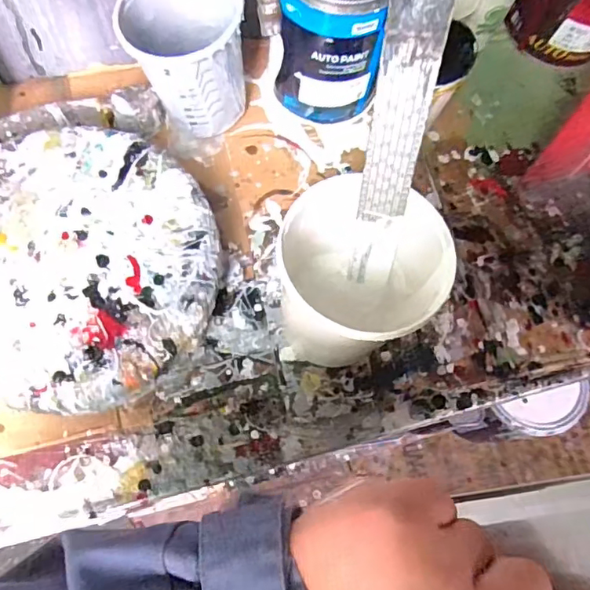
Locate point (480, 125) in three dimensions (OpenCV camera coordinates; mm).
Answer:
(181, -166, 540)

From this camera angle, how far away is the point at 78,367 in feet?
1.148

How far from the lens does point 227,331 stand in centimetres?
44.2

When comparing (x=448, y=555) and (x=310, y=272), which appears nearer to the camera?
(x=448, y=555)

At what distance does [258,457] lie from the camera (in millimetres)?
418

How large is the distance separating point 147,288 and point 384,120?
0.637ft

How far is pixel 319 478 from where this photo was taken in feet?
4.042

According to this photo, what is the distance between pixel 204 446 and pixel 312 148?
289 millimetres

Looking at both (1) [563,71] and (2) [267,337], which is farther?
(1) [563,71]

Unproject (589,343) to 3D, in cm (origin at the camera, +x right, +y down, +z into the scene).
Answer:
(25.1, 4.2, 47.1)

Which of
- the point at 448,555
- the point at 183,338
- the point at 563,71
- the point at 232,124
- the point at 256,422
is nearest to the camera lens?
the point at 448,555

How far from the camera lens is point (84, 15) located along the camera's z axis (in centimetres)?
47.0

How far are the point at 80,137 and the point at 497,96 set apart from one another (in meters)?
0.405

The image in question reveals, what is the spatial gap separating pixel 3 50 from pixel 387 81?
1.219 feet

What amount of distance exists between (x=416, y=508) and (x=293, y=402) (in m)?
0.232

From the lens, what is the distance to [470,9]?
0.487m

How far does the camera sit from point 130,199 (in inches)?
15.67

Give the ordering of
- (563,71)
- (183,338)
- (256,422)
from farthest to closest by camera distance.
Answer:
(563,71), (256,422), (183,338)

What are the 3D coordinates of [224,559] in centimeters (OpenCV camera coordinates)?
(-2.7, 10.0, 19.8)

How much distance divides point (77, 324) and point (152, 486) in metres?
0.141

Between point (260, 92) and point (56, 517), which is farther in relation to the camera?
point (260, 92)

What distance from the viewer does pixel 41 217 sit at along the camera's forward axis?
1.272 ft

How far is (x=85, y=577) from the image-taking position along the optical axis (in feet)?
0.651
